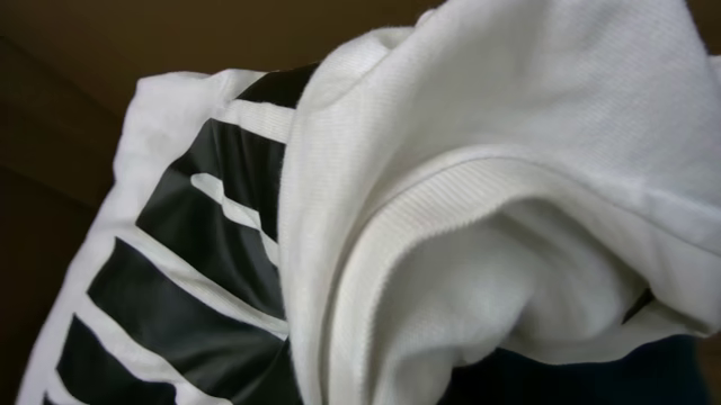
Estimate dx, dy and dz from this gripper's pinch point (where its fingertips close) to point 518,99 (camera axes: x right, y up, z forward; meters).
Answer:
(0.044, 0.062, 0.005)

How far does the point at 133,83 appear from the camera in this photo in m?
0.368

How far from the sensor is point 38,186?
35.7cm

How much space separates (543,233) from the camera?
10.3cm

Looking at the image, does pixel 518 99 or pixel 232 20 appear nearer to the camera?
pixel 518 99

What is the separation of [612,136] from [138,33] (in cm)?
35.1

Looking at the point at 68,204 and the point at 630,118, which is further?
the point at 68,204

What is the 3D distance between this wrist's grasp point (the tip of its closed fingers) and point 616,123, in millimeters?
86

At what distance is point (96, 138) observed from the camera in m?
0.406

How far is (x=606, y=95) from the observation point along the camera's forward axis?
93mm

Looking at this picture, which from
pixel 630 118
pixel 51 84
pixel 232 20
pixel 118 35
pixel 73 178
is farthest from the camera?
pixel 73 178

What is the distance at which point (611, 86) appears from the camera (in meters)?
0.092

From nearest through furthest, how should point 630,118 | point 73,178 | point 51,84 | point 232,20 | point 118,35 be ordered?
point 630,118, point 232,20, point 118,35, point 51,84, point 73,178

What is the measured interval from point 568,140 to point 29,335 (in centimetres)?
47.4

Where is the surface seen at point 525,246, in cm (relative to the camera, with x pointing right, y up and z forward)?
(4.6, -1.2, 10.3)

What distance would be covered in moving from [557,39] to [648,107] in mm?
28

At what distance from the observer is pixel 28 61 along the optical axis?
34.3cm

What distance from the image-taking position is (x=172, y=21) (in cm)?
28.7

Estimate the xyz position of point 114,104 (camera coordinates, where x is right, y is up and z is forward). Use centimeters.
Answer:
(-27.7, 11.1, 40.6)

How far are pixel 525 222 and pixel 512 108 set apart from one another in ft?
0.105

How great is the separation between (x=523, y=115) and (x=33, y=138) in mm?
441

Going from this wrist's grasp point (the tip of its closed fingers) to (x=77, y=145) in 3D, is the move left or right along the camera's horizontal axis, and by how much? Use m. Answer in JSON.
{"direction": "left", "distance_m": 0.304}

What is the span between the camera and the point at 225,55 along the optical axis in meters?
0.313

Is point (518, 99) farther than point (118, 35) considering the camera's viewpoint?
No

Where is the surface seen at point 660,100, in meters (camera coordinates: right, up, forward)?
(0.074, 0.025, 0.090)
